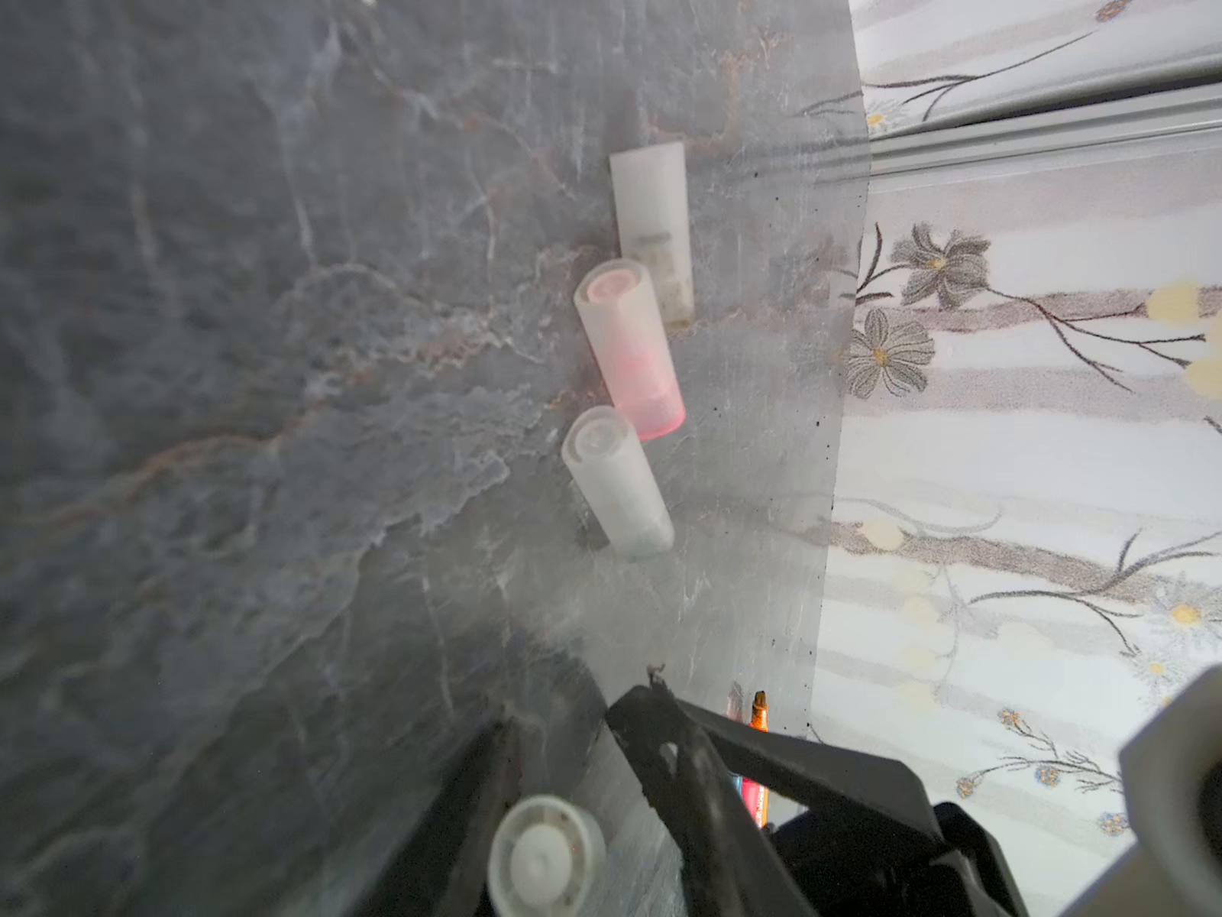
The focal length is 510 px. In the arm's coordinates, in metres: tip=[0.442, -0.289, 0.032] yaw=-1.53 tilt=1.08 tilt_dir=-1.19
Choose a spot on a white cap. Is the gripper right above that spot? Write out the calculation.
White cap: at (546, 857)
Where the gripper would land: (523, 716)
Error right in the image: about -0.017 m (measured parallel to the ground, though from here the point appears right of the landing spot)
Error up in the image: about -0.005 m
Image right, in the arm's axes = (cos(yaw), sin(yaw)) = (cos(-1.53), sin(-1.53)) = (0.041, -0.999)
Image up, in the arm's axes = (-sin(yaw), cos(yaw)) = (0.999, 0.041)
Move = error right * image right + error up * image up = -0.017 * (0.041, -0.999) + (-0.005) * (0.999, 0.041) = (-0.006, 0.017) m
Goal = tip + move = (0.442, -0.289) + (-0.006, 0.017) = (0.436, -0.272) m
Length of the move = sqrt((-0.006)^2 + 0.017^2) = 0.018 m
Lined up (within 0.02 m)? 0.018 < 0.02, so yes
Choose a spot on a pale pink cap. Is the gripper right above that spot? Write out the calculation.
Pale pink cap: at (617, 307)
Where the gripper would land: (523, 716)
Error right in the image: about 0.017 m
Error up in the image: about 0.075 m
Image right, in the arm's axes = (cos(yaw), sin(yaw)) = (cos(-1.53), sin(-1.53)) = (0.041, -0.999)
Image up, in the arm's axes = (-sin(yaw), cos(yaw)) = (0.999, 0.041)
Move = error right * image right + error up * image up = 0.017 * (0.041, -0.999) + 0.075 * (0.999, 0.041) = (0.076, -0.014) m
Goal = tip + move = (0.442, -0.289) + (0.076, -0.014) = (0.518, -0.303) m
Length of the move = sqrt(0.076^2 + (-0.014)^2) = 0.077 m
Lined up (within 0.02 m)? 0.077 >= 0.02, so no
